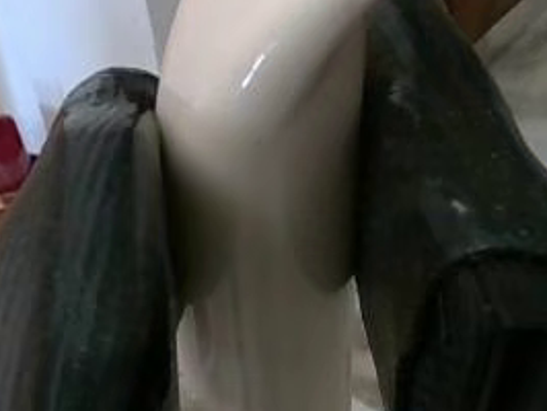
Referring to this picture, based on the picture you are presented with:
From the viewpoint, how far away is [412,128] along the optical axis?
69 millimetres

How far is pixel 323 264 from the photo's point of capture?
83 mm

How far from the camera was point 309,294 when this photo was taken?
8.7 cm

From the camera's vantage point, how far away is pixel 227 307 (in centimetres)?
8.7

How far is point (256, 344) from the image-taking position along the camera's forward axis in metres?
0.09

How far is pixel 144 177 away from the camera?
0.219 ft

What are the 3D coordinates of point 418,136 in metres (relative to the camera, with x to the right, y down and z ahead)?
(0.012, -0.006, 0.069)

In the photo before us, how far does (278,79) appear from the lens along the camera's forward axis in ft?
0.21

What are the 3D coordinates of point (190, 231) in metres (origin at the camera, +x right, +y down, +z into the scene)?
(-0.008, 0.002, 0.079)

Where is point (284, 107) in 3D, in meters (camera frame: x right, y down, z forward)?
(0.001, -0.008, 0.066)

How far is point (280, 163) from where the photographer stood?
2.76 inches

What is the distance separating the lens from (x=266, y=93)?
6.5 cm
